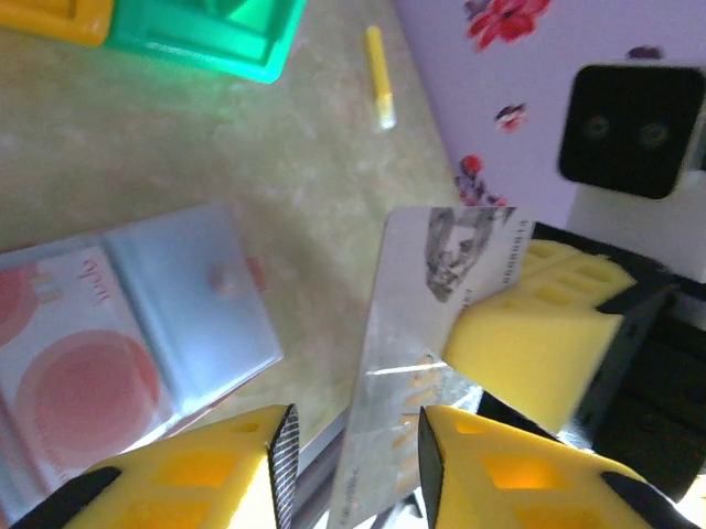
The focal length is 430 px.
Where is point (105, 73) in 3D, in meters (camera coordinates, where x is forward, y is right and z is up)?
(0.230, -0.133, 0.102)

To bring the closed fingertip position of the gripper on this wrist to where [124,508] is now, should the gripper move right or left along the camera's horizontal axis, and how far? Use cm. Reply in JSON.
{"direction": "left", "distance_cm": 3.1}

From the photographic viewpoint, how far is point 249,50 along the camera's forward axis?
272 mm

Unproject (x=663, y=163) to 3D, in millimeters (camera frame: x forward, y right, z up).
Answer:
(139, 101, 33)

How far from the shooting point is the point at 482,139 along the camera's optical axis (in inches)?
25.46

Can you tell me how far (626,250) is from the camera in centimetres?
14.6

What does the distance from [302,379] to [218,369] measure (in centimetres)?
7.5

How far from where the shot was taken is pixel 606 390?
0.121m

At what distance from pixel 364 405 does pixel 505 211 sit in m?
0.055

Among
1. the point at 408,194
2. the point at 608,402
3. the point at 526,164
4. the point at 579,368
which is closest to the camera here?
the point at 579,368

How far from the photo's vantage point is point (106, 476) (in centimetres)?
6.1

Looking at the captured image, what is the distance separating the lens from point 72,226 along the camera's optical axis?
0.647 ft

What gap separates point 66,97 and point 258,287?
0.459 feet

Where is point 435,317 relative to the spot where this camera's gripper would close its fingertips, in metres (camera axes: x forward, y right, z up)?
(0.004, 0.018, 0.017)

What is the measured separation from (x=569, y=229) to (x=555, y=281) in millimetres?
60

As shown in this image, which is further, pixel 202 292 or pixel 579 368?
pixel 202 292

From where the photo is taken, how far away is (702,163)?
136mm

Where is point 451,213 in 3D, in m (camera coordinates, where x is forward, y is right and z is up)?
(0.089, 0.020, 0.010)

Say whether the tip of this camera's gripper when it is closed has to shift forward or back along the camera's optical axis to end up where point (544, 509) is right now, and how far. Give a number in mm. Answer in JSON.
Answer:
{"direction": "back", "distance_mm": 39}

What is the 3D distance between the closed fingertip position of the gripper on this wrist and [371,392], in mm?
3

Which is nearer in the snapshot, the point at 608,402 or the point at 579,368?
the point at 579,368

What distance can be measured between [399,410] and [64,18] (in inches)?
8.24

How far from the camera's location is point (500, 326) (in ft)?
0.340

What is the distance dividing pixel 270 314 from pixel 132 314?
0.317ft

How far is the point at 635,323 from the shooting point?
115 millimetres

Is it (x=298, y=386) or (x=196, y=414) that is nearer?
(x=196, y=414)

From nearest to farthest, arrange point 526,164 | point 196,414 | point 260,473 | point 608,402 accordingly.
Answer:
point 260,473 < point 608,402 < point 196,414 < point 526,164
